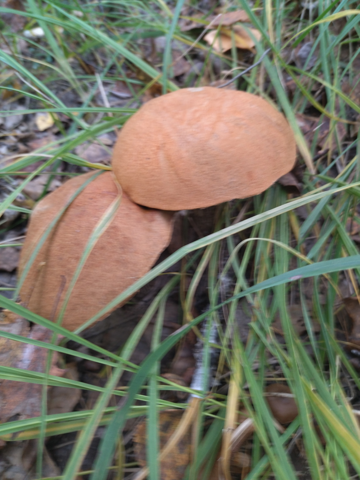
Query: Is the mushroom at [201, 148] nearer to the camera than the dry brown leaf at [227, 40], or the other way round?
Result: The mushroom.
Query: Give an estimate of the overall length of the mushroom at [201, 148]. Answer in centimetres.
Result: 10.6 centimetres.
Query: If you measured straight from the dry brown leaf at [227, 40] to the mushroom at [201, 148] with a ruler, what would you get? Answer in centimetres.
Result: 18.8 centimetres.
